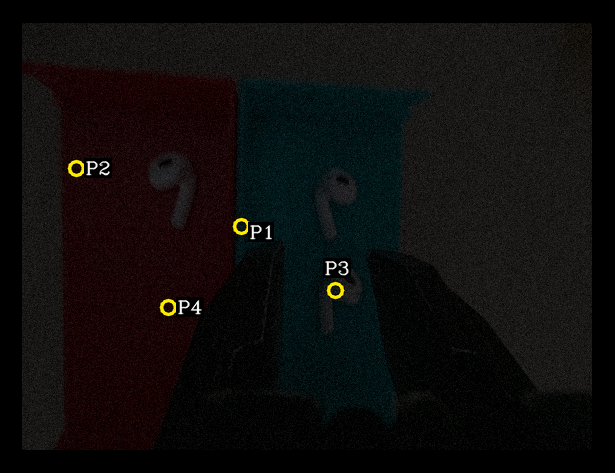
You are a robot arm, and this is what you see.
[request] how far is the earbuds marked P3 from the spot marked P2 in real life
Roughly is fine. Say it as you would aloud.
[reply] one hundred twenty-seven millimetres
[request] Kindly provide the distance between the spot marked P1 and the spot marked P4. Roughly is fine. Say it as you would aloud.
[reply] fifty-one millimetres
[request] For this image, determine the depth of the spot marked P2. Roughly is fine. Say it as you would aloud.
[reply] one hundred fifty-two millimetres
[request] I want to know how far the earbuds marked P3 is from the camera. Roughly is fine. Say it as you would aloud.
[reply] one hundred sixty-four millimetres
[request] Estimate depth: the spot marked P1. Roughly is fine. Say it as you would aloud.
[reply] one hundred fifty-five millimetres
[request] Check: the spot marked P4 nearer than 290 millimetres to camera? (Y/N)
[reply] Y
